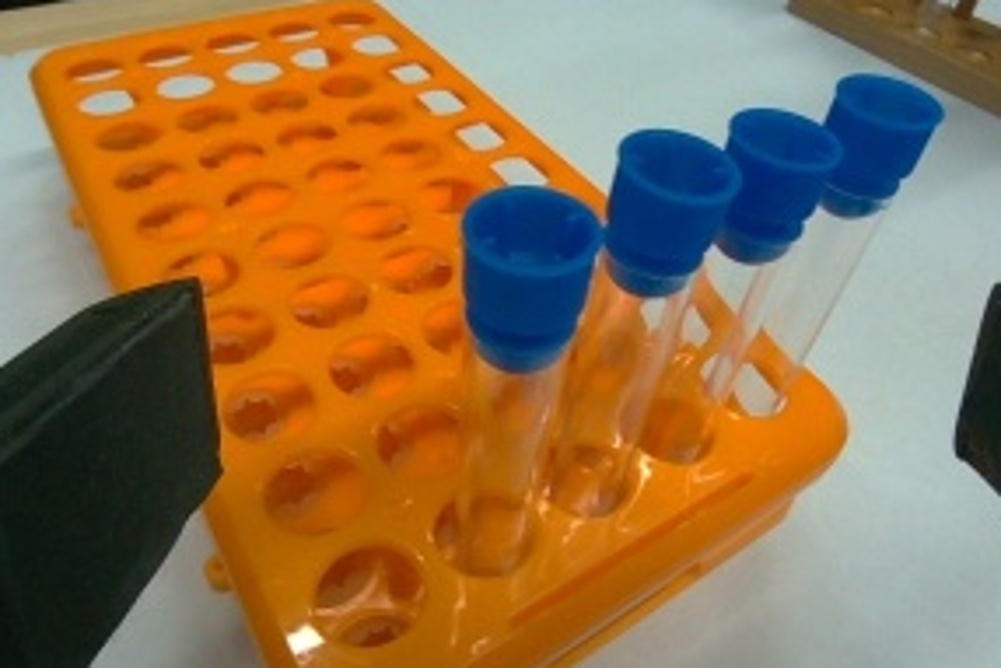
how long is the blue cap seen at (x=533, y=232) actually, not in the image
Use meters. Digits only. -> 0.022
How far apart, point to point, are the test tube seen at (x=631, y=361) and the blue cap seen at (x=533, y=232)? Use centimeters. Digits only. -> 3.5
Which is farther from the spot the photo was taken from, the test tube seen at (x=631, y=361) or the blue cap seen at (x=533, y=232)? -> test tube
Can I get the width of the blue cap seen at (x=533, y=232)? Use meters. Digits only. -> 0.014
